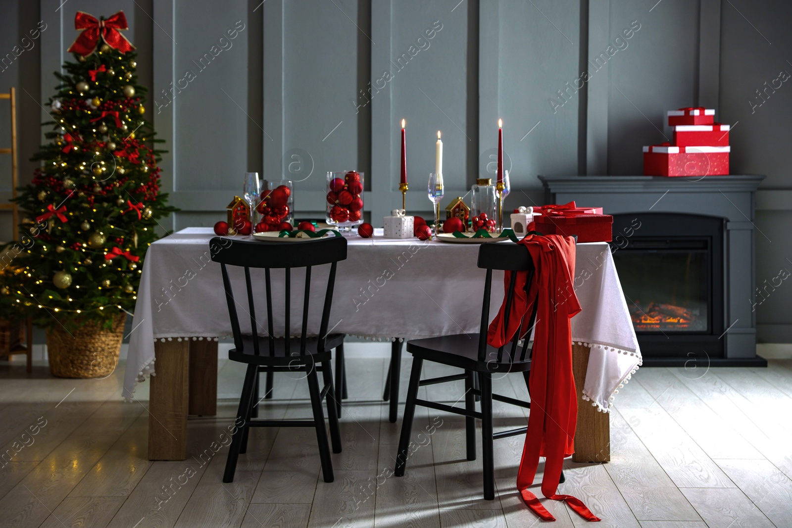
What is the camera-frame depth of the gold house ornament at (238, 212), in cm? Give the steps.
Edges: (234, 195), (234, 226)
Real span parallel to the image plane ≈ 12.2 cm
Span in pixels = 226 - 195 = 31 px
Focal length ≈ 700 px
Depth = focal length · real span / span in pixels = 700 · 12.2 / 31 = 275.5 cm
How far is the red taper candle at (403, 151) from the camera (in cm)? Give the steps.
Edges: (404, 119), (404, 183)
Real span parallel to the image plane ≈ 24.1 cm
Span in pixels = 183 - 119 = 64 px
Depth = focal length · real span / span in pixels = 700 · 24.1 / 64 = 263.6 cm
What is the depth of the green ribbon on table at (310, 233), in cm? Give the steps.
Edges: (278, 234), (339, 232)
Real span parallel to the image plane ≈ 21.9 cm
Span in pixels = √((339 - 278)² + (234 - 232)²) = 61 px
Depth = focal length · real span / span in pixels = 700 · 21.9 / 61 = 251.3 cm
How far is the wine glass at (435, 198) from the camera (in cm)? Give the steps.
Edges: (435, 172), (435, 234)
Real span parallel to the image plane ≈ 22.8 cm
Span in pixels = 234 - 172 = 62 px
Depth = focal length · real span / span in pixels = 700 · 22.8 / 62 = 257.4 cm
